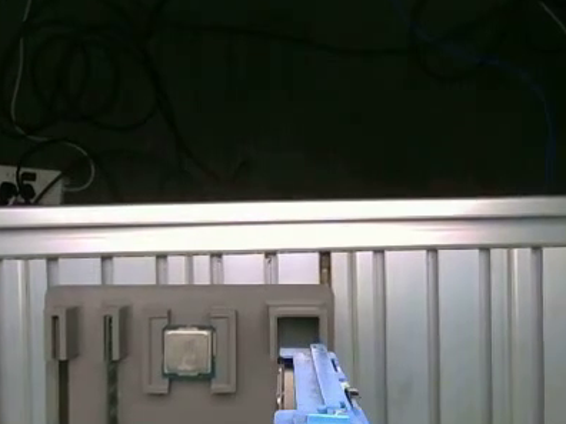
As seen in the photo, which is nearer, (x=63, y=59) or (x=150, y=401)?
(x=150, y=401)

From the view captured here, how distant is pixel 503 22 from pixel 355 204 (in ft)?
3.44

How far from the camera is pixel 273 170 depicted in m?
1.24

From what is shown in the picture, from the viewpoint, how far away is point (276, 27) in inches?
49.66

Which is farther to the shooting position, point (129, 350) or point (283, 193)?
point (283, 193)

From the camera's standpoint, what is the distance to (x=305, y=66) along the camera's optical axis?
1.26 m

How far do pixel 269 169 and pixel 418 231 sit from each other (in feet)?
2.78

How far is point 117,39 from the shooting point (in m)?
1.25

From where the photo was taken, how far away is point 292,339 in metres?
0.40

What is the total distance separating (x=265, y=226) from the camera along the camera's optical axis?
0.41 meters

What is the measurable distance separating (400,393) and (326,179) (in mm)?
865

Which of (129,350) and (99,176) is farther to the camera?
(99,176)

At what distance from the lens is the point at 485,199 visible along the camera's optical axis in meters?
0.42

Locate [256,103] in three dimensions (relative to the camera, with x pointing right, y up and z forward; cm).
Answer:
(-5.7, 23.4, 125.2)

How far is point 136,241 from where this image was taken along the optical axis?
41.0 cm

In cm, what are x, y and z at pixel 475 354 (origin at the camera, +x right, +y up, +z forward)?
(14.3, -10.6, 40.9)

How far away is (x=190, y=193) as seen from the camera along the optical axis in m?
1.24

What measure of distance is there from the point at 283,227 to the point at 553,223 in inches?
7.92

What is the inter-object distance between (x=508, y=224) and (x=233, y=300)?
209 millimetres

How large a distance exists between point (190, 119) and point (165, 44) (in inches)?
6.67

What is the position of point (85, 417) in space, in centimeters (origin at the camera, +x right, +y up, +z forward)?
(-14.1, -14.6, 39.3)
